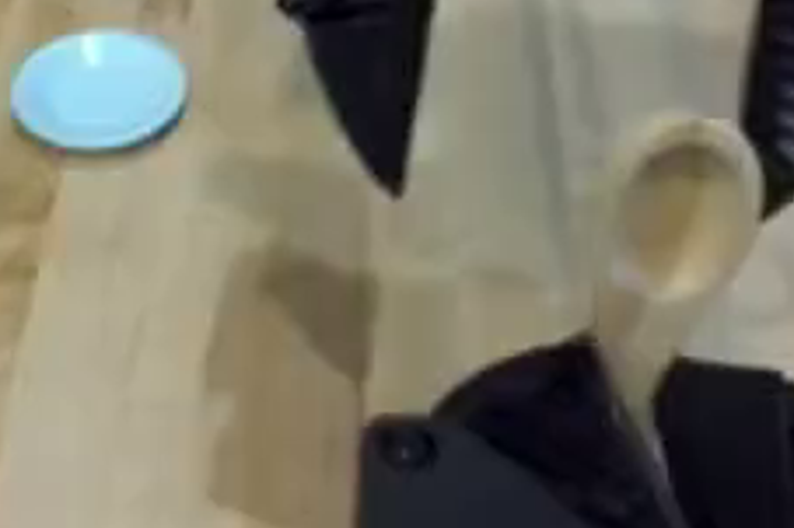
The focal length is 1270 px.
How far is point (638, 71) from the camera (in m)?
0.625
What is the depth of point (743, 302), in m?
0.528
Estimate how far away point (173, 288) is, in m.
0.525
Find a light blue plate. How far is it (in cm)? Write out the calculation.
Pixel: (103, 85)
Edges: (12, 90), (183, 90)
Span in pixels = 183 - 12 = 171 px
Physical span ≈ 7.9 cm
Distance from the camera = focal length · physical span / span in pixels = 1270 · 7.9 / 171 = 58.7 cm
